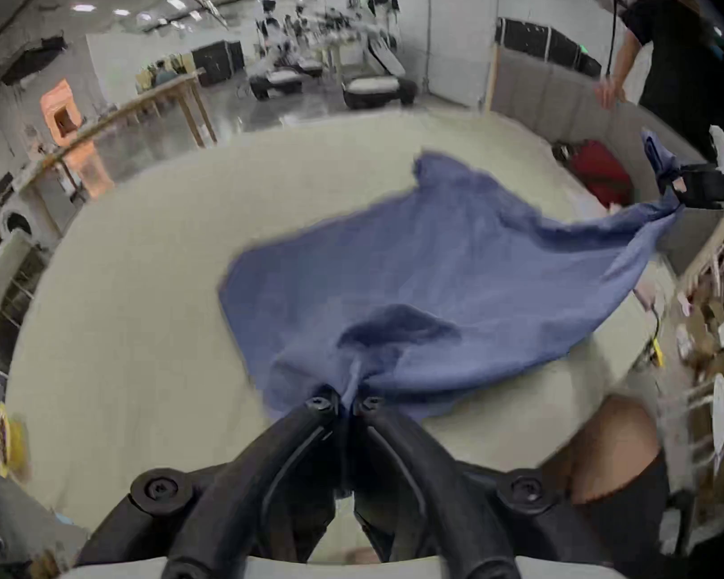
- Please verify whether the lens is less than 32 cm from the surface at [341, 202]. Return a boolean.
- False
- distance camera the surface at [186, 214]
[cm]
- From the lens, the surface at [186, 214] is about 47.9 cm away.
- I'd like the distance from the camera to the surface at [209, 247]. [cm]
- The estimated depth of the surface at [209, 247] from the camera is 41.1 cm.
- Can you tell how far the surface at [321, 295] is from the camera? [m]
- The surface at [321, 295] sits 0.348 m from the camera.
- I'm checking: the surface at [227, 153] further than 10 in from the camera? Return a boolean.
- True
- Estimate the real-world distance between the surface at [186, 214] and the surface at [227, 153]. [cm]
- The distance of the surface at [186, 214] from the surface at [227, 153] is about 33.6 cm.
